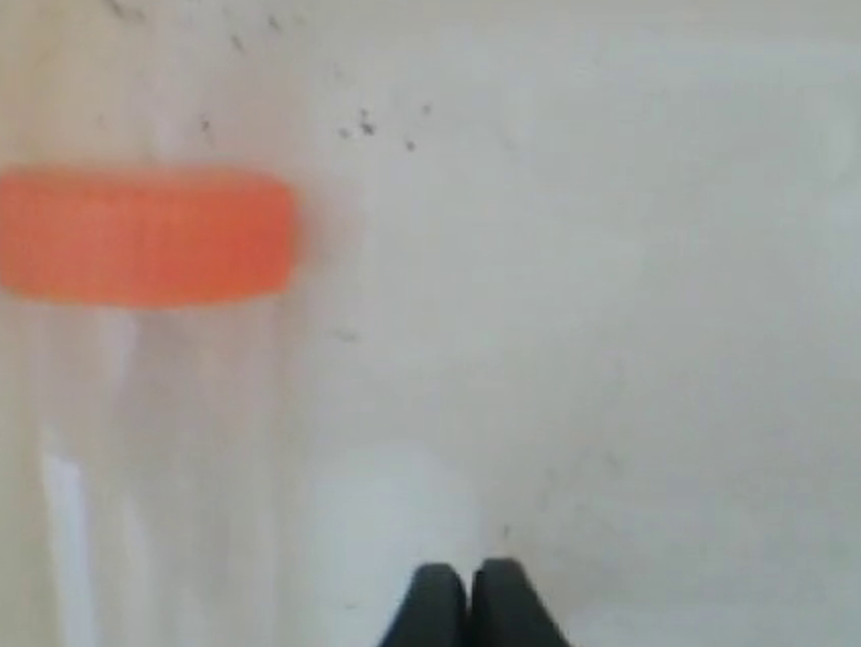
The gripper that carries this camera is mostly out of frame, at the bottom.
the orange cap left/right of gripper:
Left
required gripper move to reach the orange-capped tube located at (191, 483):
Left by 39 mm, up by 6 mm, forward by 28 mm
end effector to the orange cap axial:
12 mm
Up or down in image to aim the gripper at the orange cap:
Up
